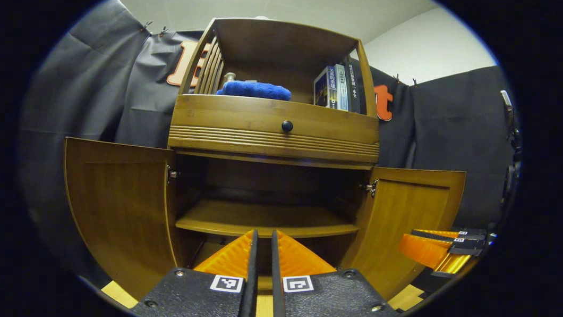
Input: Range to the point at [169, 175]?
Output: 12.4 in
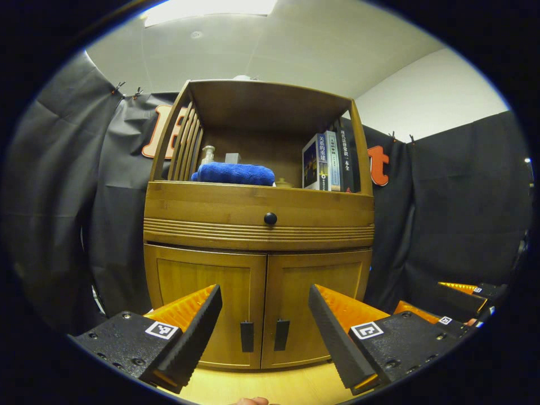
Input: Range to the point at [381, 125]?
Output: 46.0 in
